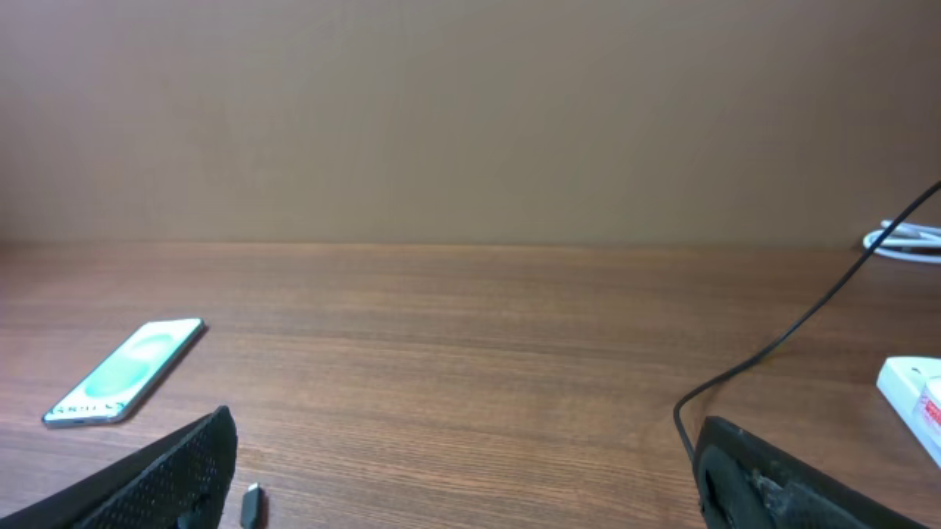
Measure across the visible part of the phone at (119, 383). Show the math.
Actual size ≈ 13.9 cm
Edge pixels: (74, 425), (190, 319)
Size in the image = √((190 − 74)² + (425 − 319)²) = 157 px
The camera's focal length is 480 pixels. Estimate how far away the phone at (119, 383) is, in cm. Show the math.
Depth = focal length × actual size ÷ size in the image = 480 × 13.9 ÷ 157 = 42.5 cm
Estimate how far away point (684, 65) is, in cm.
49.9
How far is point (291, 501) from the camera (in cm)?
29.9
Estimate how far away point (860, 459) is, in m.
0.290
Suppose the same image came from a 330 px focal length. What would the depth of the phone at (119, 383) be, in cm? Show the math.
Depth = focal length × actual size ÷ size in the image = 330 × 13.9 ÷ 157 = 29.2 cm
